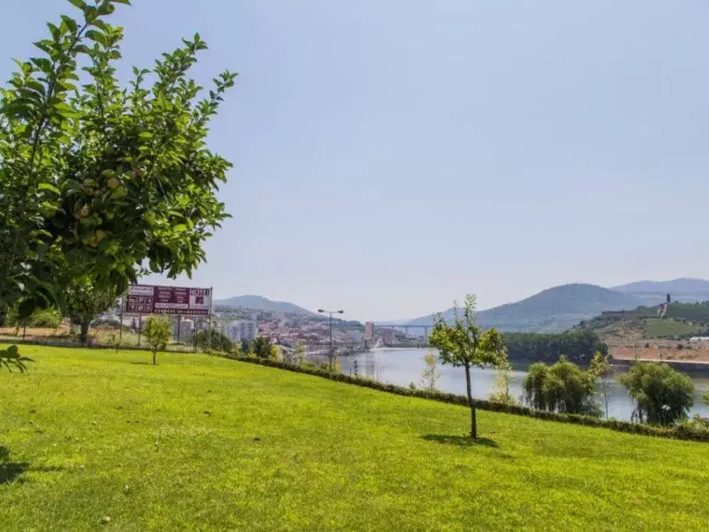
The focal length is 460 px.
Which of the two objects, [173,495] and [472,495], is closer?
[173,495]

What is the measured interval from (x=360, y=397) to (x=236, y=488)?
60.0 ft

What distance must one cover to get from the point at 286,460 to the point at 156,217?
984 cm

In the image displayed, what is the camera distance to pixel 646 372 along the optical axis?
4987cm

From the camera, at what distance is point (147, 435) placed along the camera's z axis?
1227 cm

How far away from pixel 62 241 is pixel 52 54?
112 cm

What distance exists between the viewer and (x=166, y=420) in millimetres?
14468

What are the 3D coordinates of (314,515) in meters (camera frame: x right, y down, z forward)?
(-0.74, 4.49, 8.23)

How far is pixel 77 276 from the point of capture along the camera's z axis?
2986mm

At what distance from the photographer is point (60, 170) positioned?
3293mm

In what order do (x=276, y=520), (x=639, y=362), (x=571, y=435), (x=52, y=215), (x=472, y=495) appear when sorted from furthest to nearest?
(x=639, y=362) → (x=571, y=435) → (x=472, y=495) → (x=276, y=520) → (x=52, y=215)

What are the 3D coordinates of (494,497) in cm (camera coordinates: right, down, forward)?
(303, 502, 1006)

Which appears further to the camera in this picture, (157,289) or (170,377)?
(157,289)

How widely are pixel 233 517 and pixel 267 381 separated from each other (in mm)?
22746

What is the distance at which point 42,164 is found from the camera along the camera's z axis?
3.01 meters

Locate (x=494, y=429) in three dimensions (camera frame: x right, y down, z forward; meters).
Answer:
(6.19, 7.26, 20.58)

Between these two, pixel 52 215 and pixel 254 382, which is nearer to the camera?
pixel 52 215

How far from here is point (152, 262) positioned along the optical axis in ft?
11.0

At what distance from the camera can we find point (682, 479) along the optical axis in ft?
44.7

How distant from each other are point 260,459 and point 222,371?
80.0 feet

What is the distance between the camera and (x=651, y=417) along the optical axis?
4867cm

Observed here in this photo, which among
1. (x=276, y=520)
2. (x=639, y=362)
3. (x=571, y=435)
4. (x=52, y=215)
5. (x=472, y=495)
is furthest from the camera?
(x=639, y=362)

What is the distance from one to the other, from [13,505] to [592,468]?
46.9 ft
